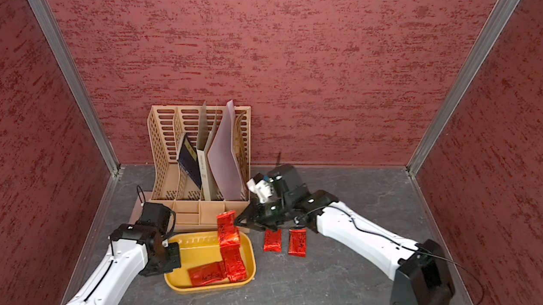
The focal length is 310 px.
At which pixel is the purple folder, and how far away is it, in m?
(222, 158), 0.967 m
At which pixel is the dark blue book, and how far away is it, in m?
(188, 158), 1.016 m
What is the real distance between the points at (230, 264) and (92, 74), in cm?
72.6
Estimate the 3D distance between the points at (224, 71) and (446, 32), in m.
0.640
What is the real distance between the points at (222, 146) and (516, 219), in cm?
80.7
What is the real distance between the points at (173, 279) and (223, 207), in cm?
27.0
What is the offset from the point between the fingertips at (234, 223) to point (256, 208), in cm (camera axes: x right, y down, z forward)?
5.8, -4.4, -7.6
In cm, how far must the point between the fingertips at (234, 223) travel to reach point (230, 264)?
14.1
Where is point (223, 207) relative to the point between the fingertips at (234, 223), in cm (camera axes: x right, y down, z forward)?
-4.2, -3.7, 17.2
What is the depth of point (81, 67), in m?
0.956
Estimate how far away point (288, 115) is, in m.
1.088
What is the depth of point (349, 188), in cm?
117.4
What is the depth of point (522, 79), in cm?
77.5
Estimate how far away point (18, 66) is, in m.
0.757
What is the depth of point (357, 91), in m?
1.016
